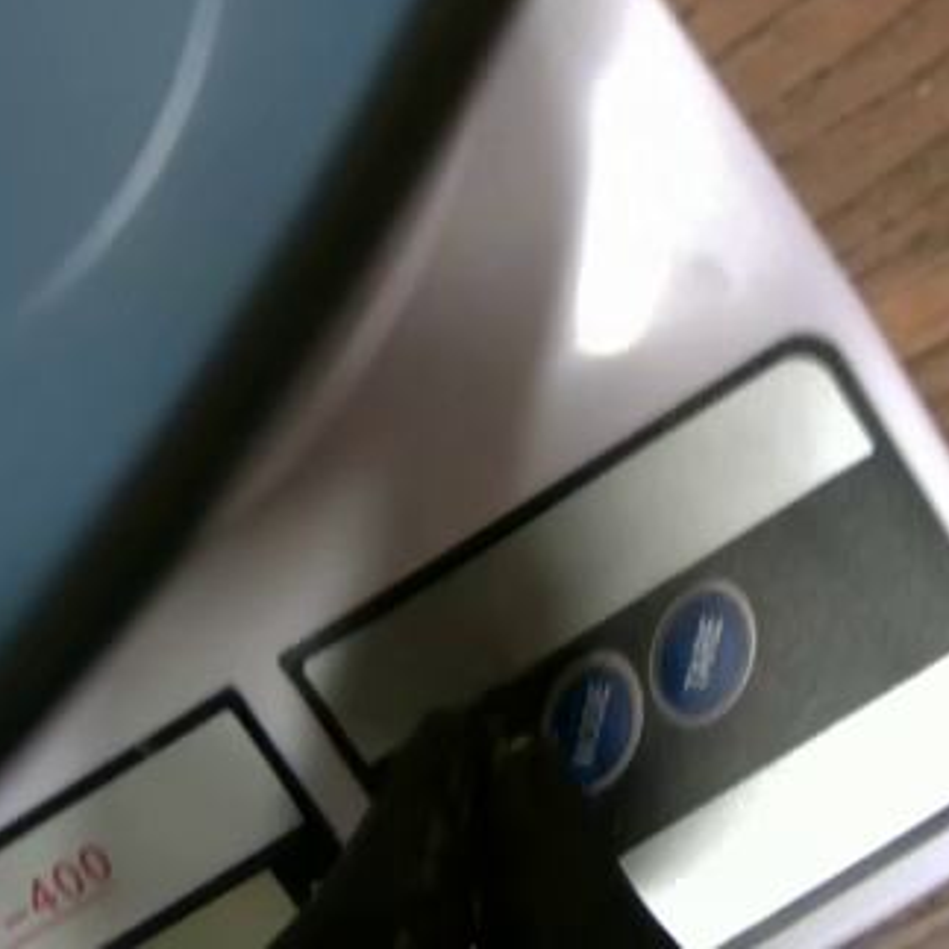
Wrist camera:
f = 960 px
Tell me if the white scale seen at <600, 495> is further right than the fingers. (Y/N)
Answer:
Y
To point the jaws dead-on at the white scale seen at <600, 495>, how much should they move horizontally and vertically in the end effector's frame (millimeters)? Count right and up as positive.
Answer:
13, 21
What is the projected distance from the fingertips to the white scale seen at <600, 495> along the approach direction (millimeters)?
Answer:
17
